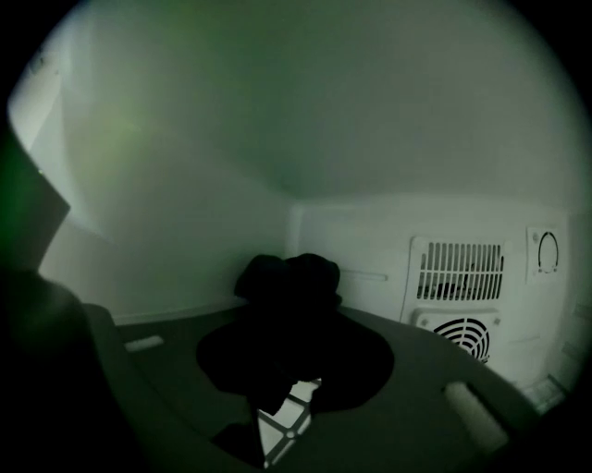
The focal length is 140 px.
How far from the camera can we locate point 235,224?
0.325 ft

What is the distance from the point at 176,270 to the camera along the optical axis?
6.4 cm

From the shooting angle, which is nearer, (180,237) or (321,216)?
(180,237)

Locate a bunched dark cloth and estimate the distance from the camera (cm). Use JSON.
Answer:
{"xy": [287, 276], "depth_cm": 9.3}

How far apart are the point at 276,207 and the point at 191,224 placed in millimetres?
79

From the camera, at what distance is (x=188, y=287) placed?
0.229ft

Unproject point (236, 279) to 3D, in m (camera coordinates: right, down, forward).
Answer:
(-0.049, 0.036, 0.101)

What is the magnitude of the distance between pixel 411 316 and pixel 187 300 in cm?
16.6

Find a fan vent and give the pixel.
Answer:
(466, 334)

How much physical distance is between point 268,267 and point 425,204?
0.14 meters

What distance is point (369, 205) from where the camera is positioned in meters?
0.12

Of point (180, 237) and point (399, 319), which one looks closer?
point (180, 237)

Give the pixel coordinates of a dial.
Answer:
(548, 251)

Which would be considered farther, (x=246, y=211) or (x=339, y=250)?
(x=339, y=250)

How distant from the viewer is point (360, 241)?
4.69 inches

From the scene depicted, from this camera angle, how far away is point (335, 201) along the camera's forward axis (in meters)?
0.13

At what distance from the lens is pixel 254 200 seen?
112 millimetres

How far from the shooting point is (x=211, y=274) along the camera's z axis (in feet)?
0.27

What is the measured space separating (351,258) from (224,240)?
0.10 metres

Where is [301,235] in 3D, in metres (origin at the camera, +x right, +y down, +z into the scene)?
(0.002, 0.001, 0.149)
